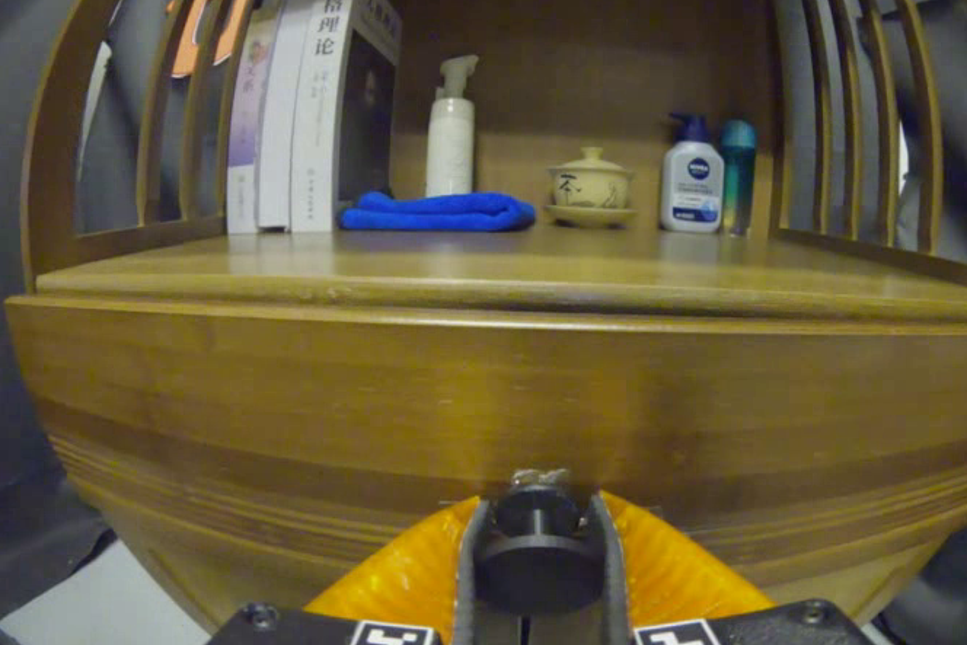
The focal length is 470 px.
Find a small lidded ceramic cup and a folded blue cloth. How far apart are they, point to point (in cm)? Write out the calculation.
Small lidded ceramic cup: pixel (590, 187), depth ≈ 39.6 cm
Folded blue cloth: pixel (440, 211), depth ≈ 33.5 cm
Gap in the image plane ≈ 12.4 cm
Depth gap = 39.6 - 33.5 = 6.1 cm
Straight-line distance = √(gap in the image plane² + depth gap²) = √(12.4² + 6.1²) = 13.8 cm
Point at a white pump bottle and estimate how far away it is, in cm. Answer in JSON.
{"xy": [450, 131], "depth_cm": 40.6}
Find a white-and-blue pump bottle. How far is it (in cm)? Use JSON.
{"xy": [692, 175], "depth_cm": 42.9}
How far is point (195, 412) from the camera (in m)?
0.14
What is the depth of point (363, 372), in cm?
13.9
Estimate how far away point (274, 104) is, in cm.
28.9
